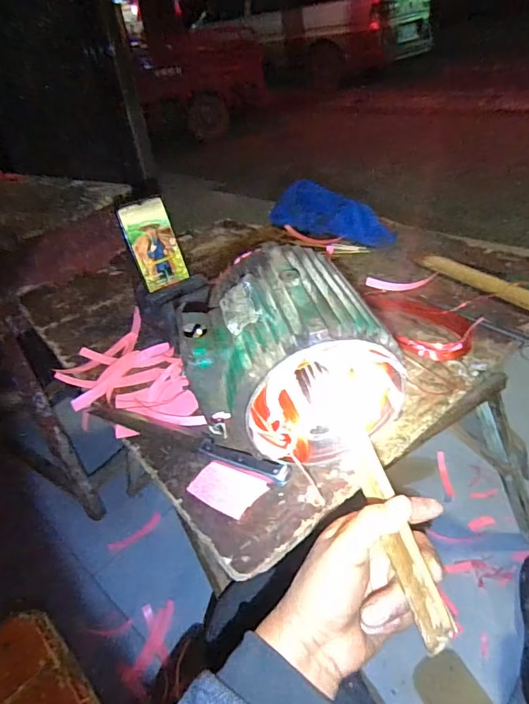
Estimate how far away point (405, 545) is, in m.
0.373
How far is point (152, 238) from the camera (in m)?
0.723
